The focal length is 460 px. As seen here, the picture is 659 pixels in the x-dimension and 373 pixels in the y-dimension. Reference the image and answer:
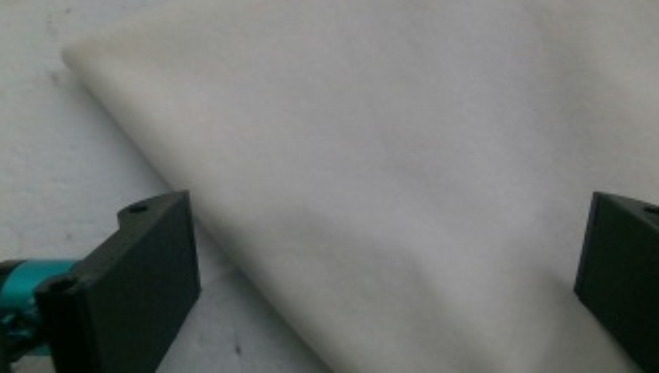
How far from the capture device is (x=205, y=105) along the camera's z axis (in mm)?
102

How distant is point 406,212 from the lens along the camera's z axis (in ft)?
0.321

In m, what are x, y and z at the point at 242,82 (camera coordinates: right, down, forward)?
(-0.020, -0.023, 0.107)

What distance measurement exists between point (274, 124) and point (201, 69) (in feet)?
0.070

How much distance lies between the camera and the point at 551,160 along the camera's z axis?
117 mm

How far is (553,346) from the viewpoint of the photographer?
0.088 m

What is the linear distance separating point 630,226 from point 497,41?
71mm

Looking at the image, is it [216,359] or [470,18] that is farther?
[470,18]

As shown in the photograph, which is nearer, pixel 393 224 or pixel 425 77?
pixel 393 224

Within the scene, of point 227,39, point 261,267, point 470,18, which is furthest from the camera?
point 470,18

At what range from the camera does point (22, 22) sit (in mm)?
131

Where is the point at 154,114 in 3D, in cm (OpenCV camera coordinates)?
(-3.6, -1.5, 9.9)

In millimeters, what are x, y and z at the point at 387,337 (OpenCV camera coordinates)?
(11, 28, 85)

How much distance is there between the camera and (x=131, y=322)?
6.9 cm

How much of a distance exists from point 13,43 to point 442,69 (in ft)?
0.372

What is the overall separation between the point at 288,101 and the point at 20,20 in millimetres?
83

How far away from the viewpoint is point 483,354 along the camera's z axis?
8.4 centimetres

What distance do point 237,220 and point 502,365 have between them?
0.188ft

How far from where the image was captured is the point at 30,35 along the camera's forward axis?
129 millimetres

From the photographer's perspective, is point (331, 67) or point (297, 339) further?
point (331, 67)

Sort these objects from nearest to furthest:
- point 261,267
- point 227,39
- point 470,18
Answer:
point 261,267 → point 227,39 → point 470,18

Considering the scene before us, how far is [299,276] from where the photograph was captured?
0.088m
